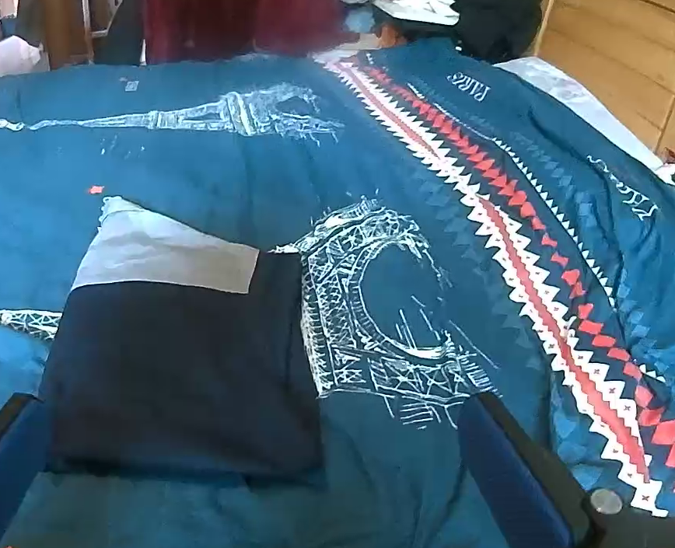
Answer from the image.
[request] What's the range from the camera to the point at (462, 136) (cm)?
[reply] Roughly 90.2 centimeters
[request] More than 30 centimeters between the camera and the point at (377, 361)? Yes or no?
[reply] Yes
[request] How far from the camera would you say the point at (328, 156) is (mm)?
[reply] Roughly 812 millimeters
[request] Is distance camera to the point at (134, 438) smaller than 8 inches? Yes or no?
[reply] No
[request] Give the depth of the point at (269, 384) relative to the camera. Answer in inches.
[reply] Roughly 17.0 inches
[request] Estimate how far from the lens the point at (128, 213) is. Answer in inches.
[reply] Roughly 23.5 inches
